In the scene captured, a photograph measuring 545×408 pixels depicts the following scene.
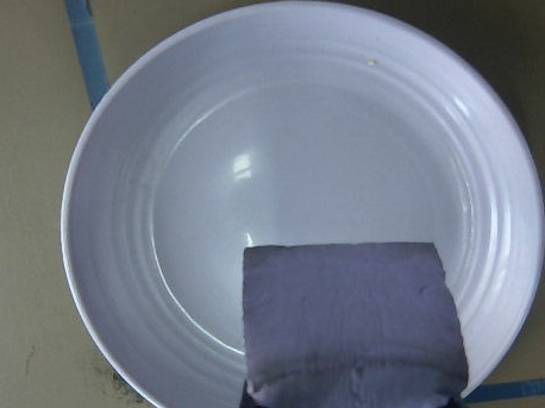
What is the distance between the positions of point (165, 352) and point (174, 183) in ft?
0.264

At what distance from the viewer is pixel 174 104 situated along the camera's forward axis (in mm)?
229

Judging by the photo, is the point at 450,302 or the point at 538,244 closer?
the point at 450,302

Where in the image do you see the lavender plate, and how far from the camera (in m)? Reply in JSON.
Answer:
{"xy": [277, 125], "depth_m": 0.236}

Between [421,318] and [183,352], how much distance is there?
0.150 metres

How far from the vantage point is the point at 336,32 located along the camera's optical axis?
21.1 centimetres

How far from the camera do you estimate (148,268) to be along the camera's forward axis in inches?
10.03

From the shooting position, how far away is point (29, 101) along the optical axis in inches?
9.62

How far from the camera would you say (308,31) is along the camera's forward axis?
0.696 feet

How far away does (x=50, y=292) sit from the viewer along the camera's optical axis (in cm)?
27.2

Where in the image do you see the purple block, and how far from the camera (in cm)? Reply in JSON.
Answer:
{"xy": [349, 321], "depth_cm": 14.4}

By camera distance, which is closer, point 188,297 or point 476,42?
point 476,42

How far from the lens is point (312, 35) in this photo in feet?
0.699

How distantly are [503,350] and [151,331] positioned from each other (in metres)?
0.158

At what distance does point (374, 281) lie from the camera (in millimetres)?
155

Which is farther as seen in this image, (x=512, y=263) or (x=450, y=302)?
(x=512, y=263)

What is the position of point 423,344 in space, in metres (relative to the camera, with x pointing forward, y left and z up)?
(0.138, -0.038, -0.036)

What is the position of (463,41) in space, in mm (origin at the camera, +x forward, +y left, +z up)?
(223, -79, 67)

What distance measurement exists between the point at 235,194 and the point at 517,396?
175mm
